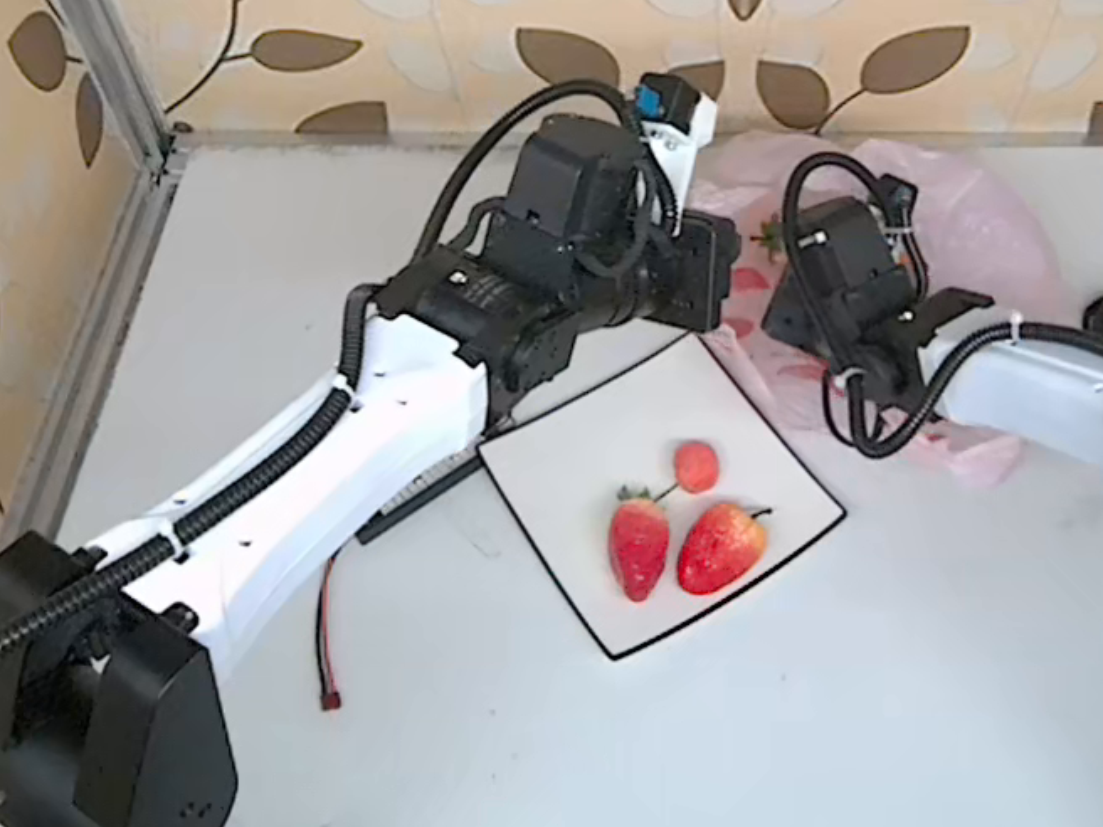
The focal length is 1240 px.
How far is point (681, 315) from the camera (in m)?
0.73
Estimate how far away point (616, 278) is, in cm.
68.2
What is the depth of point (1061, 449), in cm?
65.2
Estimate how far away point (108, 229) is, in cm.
122.7
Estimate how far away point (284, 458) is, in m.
0.51
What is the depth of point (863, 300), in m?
0.80
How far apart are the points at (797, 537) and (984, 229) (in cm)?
27.3
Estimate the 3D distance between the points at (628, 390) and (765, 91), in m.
0.36
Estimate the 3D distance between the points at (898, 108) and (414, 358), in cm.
78.7
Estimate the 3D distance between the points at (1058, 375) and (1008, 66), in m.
0.62
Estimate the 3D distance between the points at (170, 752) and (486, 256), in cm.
28.3
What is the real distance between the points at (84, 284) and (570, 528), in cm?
57.2
